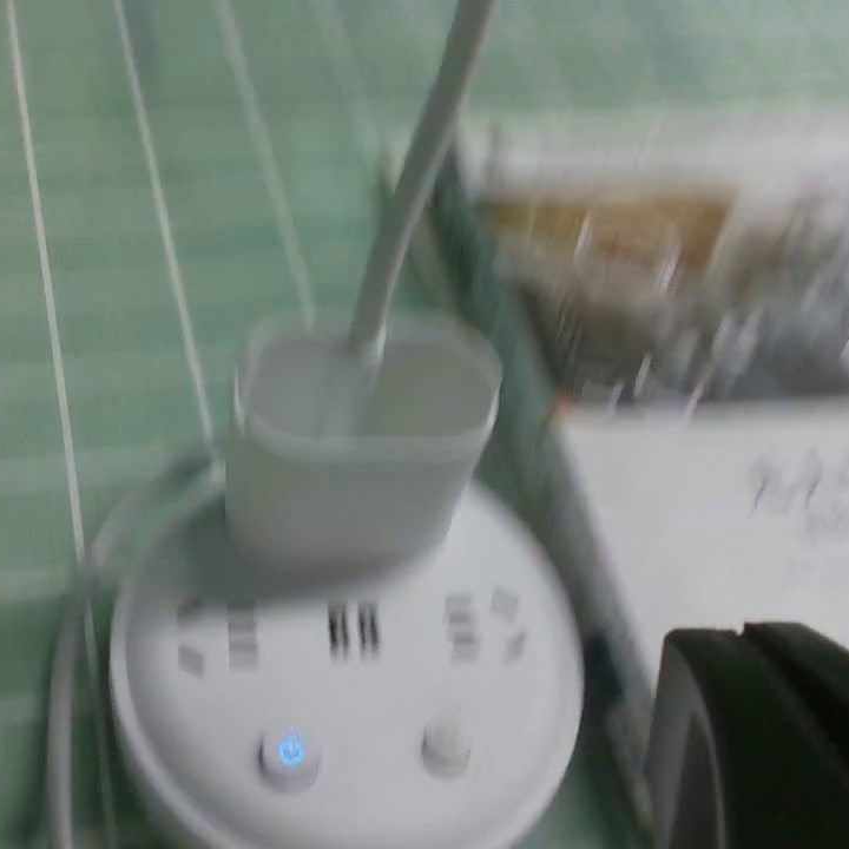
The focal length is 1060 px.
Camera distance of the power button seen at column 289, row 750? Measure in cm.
29.2 centimeters.
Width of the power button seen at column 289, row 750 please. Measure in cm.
1.6 centimeters.
